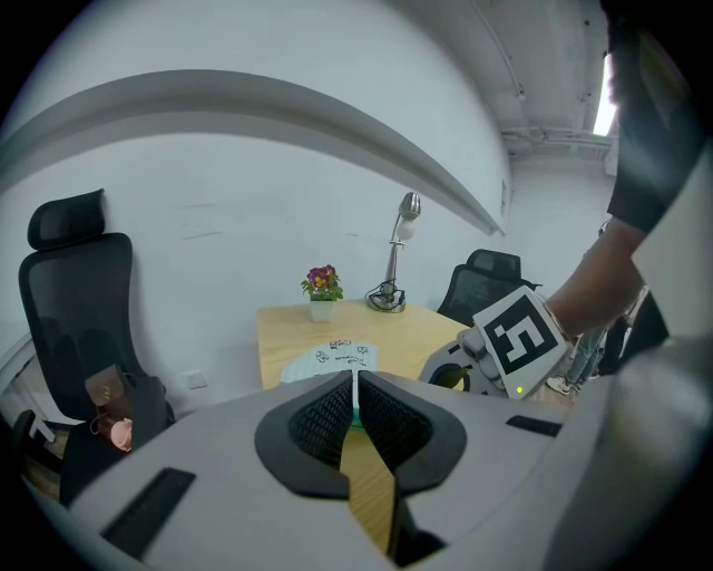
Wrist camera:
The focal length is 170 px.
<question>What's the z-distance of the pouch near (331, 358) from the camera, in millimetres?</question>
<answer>It's 239 mm away.</answer>
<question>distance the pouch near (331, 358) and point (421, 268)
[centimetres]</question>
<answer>Estimated: 115.7 cm.</answer>
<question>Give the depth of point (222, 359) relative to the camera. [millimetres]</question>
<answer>Around 596 mm.</answer>
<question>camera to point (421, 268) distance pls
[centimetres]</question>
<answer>Around 123.1 cm.</answer>
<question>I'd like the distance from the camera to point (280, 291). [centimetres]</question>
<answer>Roughly 68.8 cm from the viewpoint.</answer>
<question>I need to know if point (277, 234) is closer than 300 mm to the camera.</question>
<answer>no</answer>
